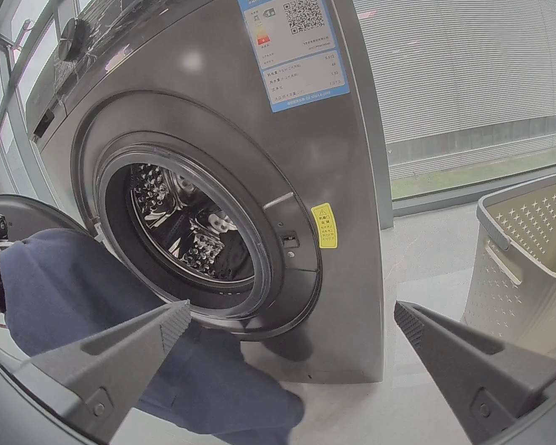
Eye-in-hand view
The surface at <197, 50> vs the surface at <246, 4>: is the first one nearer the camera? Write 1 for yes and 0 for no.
0
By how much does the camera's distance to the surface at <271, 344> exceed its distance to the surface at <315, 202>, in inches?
7.2 inches
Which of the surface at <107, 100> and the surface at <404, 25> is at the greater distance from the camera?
the surface at <404, 25>
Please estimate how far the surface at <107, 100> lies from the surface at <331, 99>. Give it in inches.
10.6 inches
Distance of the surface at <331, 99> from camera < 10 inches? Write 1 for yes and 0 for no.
1
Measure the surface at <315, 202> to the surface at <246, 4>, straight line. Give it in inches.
7.5 inches
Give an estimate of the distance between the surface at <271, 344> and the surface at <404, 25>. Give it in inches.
42.0 inches
